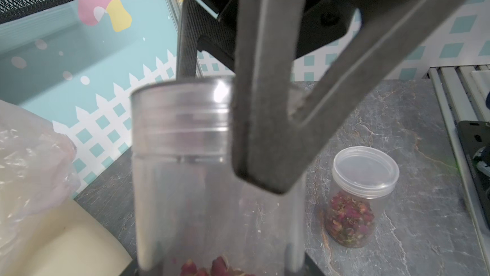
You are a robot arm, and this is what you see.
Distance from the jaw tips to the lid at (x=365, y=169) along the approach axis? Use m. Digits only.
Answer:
0.099
